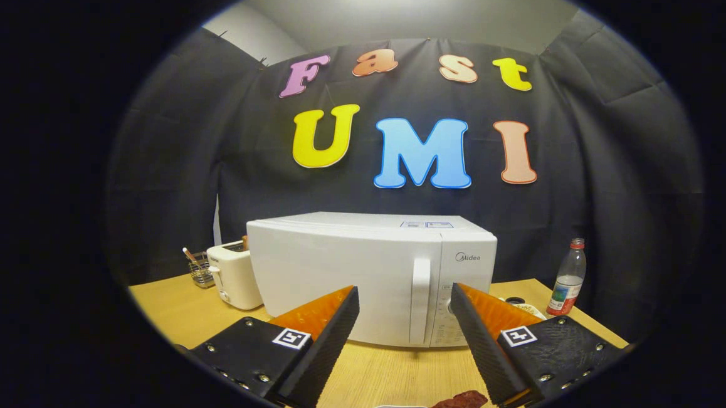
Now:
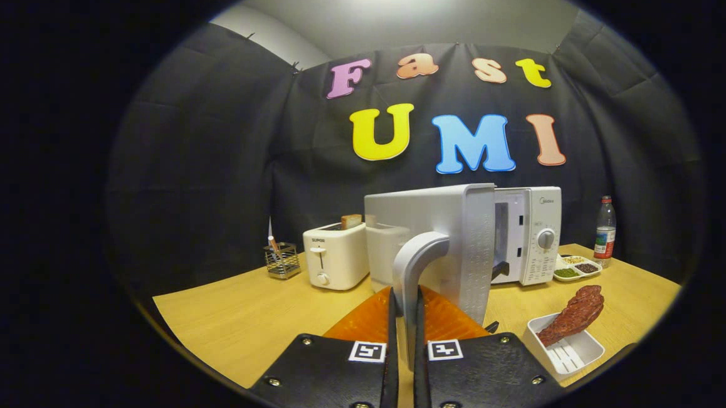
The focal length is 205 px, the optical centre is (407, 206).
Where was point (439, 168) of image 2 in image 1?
[377, 181]
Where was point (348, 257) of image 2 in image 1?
[241, 281]
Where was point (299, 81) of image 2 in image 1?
[260, 78]
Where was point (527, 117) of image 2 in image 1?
[495, 124]
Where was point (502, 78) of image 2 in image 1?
[472, 78]
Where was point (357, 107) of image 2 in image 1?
[304, 107]
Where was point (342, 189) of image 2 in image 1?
[277, 198]
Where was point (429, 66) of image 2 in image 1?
[387, 63]
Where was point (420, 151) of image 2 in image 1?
[360, 160]
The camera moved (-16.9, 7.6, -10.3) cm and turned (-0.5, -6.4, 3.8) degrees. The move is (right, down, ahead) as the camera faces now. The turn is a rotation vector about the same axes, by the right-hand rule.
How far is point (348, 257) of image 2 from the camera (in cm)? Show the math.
Match in image 1: (241, 281)
Lens distortion: too large to triangulate
Depth by eye ≈ 43.2 cm
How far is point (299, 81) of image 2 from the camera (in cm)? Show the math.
Match in image 1: (260, 78)
Lens distortion: too large to triangulate
Depth by eye ≈ 98.3 cm
